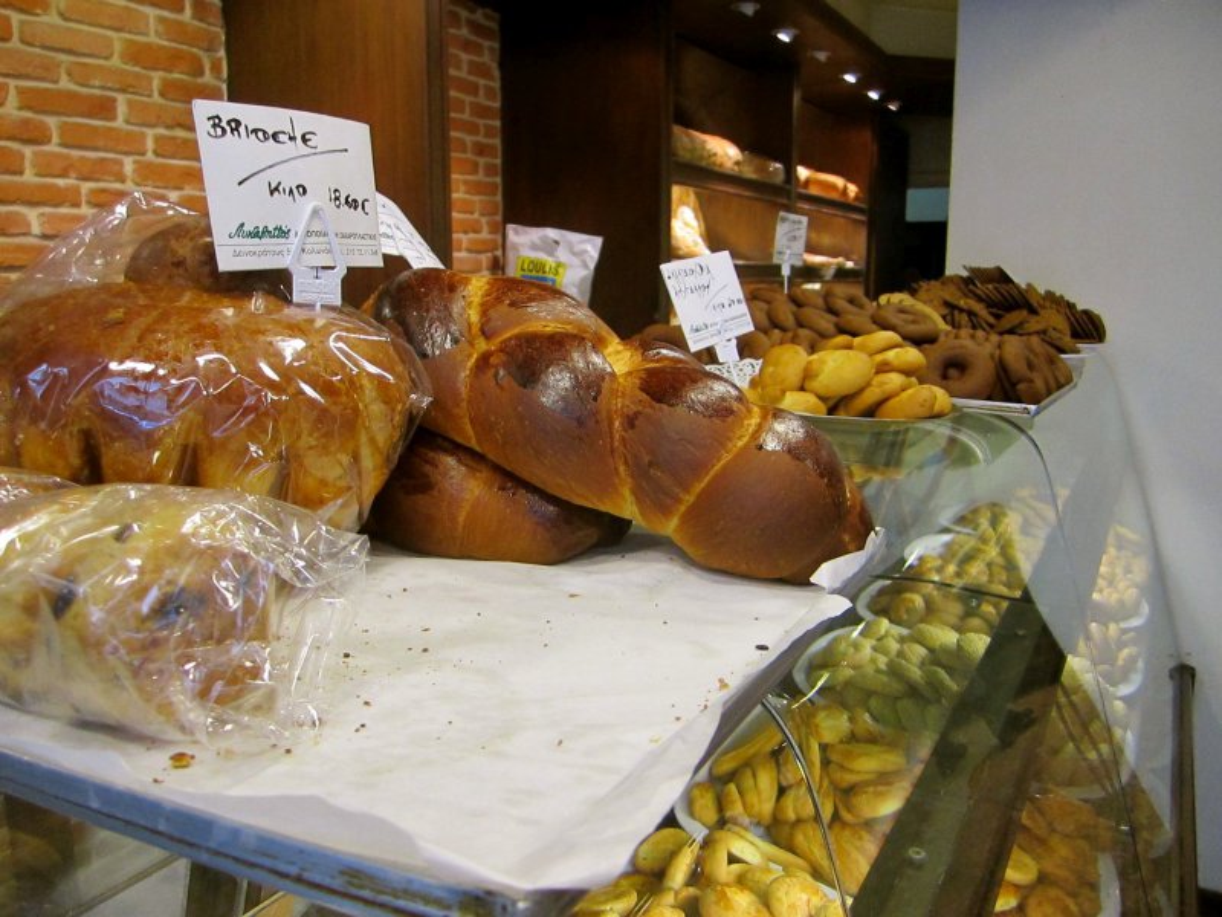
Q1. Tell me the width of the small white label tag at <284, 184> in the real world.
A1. 10.6 cm

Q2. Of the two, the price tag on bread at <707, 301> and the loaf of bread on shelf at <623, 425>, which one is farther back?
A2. The price tag on bread

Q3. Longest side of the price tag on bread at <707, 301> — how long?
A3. 9.9 cm

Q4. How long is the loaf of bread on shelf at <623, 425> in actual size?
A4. 33.3 cm

